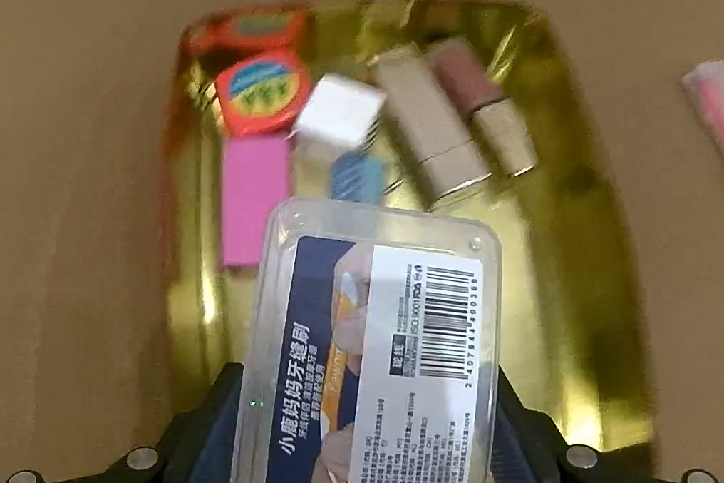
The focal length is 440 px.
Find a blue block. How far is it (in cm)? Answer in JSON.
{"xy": [363, 178], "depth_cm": 17.8}
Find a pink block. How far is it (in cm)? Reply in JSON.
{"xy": [256, 202], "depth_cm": 18.6}
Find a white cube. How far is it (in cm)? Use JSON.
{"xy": [341, 113], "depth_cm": 18.3}
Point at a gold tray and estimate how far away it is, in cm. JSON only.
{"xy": [580, 274], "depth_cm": 19.2}
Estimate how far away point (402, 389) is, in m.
0.10
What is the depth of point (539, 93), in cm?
20.4
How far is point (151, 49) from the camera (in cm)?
22.9
